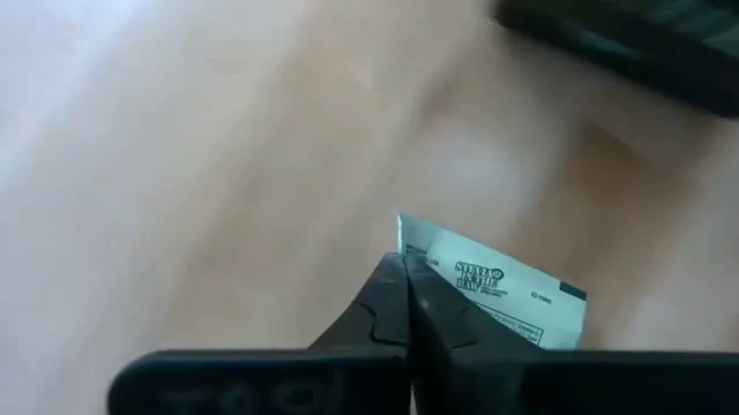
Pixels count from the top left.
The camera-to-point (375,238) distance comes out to 4.3in.
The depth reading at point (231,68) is 4.4in.
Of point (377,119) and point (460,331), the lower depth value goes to point (460,331).
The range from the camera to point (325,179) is 4.3in.
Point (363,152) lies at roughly 4.4in from the camera.
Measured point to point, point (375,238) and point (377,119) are 1.4in apart.
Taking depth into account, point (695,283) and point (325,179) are 4.5in apart.
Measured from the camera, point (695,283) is 4.4in away.
